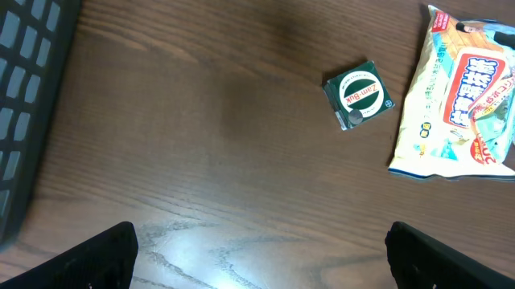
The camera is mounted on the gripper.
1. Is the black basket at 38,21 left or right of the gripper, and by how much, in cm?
Left: 19.5 cm.
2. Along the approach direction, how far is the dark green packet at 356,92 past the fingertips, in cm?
Roughly 22.8 cm.
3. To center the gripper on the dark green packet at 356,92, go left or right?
Right.
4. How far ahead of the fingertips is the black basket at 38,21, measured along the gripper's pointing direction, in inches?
Roughly 7.2 in.
